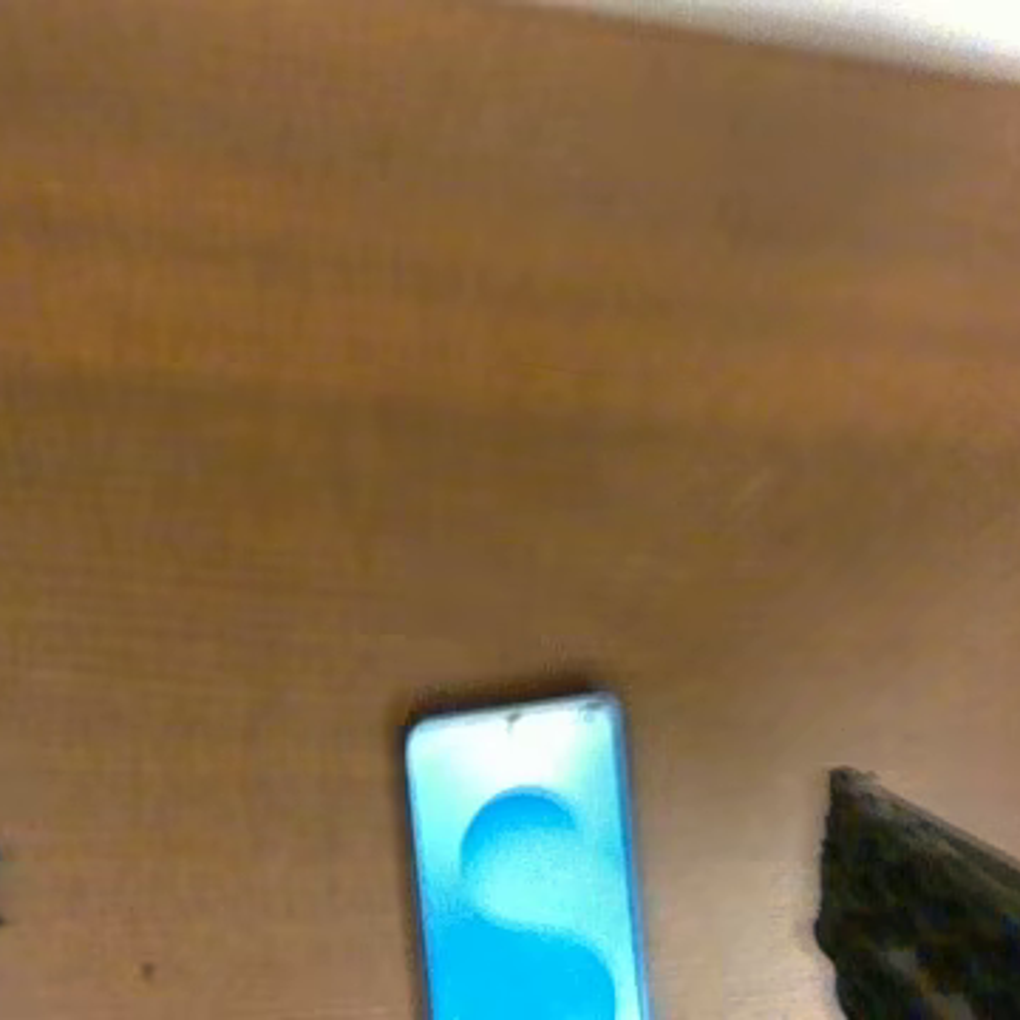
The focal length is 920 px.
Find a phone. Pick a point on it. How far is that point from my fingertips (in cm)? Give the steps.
Where the fingertips would meet: at (398, 837), depth ≈ 9.5 cm
Phone: at (514, 766), depth ≈ 30.7 cm
Forward = object depth − fingertip depth = 30.7 − 9.5 = 21.2 cm
Right of the fingertips ≈ 3.7 cm
Down from the fingertips ≈ 5.1 cm
Total distance = √(forward² + right² + down²) = √(21.2² + 3.7² + 5.1²) = 22.1 cm
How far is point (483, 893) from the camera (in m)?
0.306
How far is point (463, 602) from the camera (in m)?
0.312
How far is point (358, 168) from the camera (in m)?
0.308
